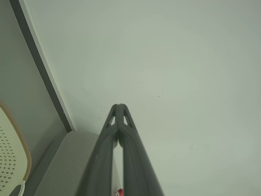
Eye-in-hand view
How much distance separates the camera from the point at 53,153 in meters? Tell me briefly. -> Maybe 0.624 metres.
How much distance separates the camera from the point at 5,78 in meters? Tell me briefly. -> Maybe 0.446 metres.
How much distance separates the camera from the point at 228,167 in meters? Tell me briefly. -> Maybe 0.991 metres.
